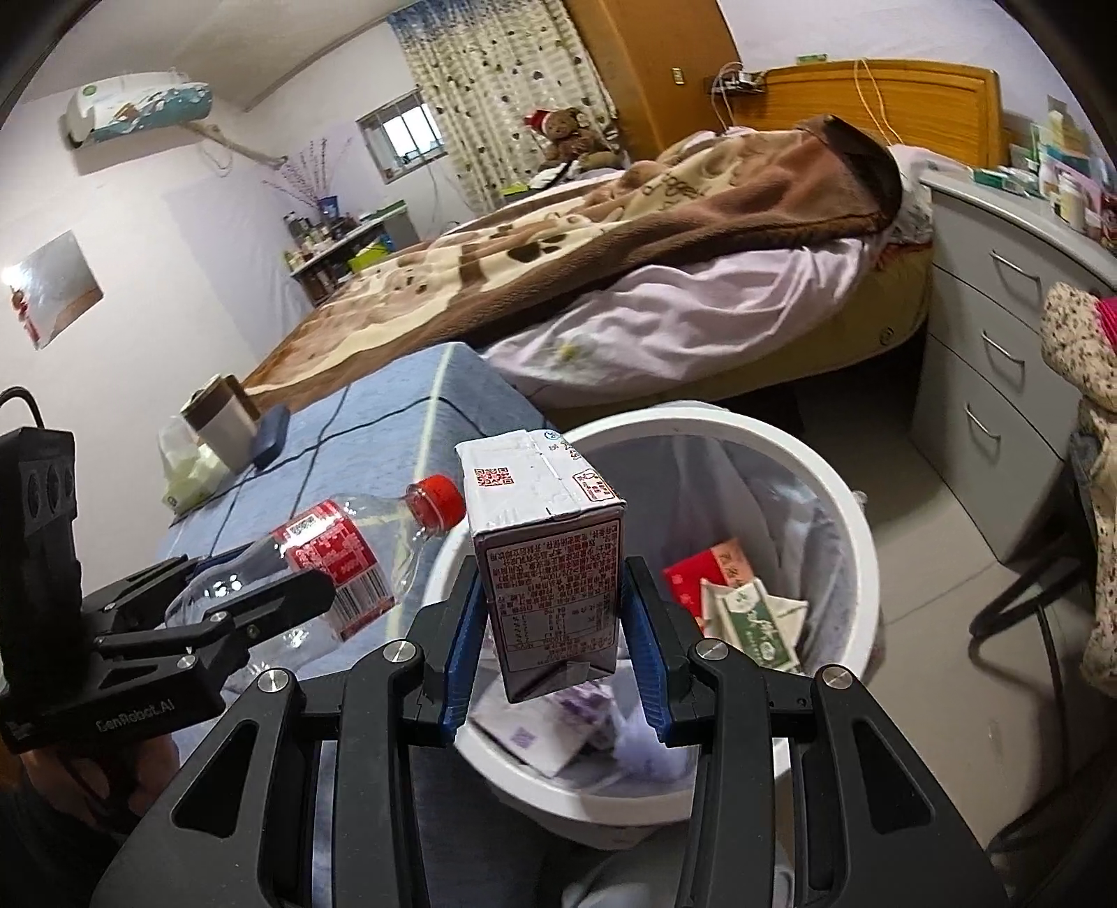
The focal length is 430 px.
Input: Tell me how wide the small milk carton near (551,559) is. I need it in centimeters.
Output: Around 3.5 centimeters, I'd say.
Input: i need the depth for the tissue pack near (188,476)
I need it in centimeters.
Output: Roughly 49.5 centimeters from the viewpoint.
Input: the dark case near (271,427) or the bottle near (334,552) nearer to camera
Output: Should be the bottle.
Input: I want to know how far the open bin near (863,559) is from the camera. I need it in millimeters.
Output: It's roughly 153 millimeters from the lens.
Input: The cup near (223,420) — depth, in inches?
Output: 19.1 inches.
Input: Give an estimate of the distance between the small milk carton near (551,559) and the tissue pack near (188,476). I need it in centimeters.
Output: Close to 68.5 centimeters.
